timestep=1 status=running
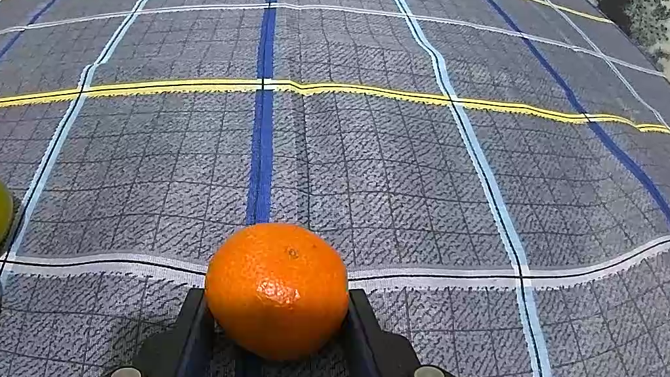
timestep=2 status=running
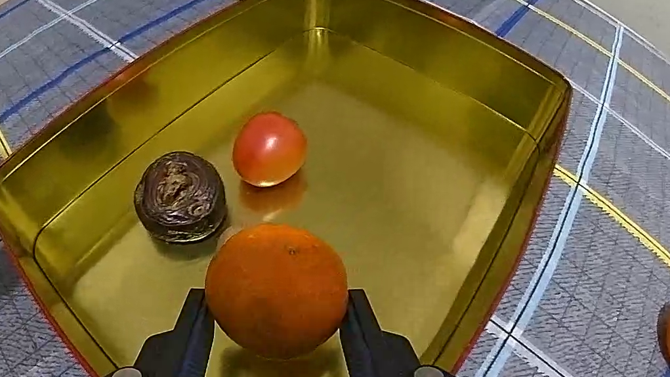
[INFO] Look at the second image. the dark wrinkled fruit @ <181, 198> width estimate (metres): 0.04
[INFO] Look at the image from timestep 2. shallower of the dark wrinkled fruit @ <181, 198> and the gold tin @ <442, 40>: dark wrinkled fruit
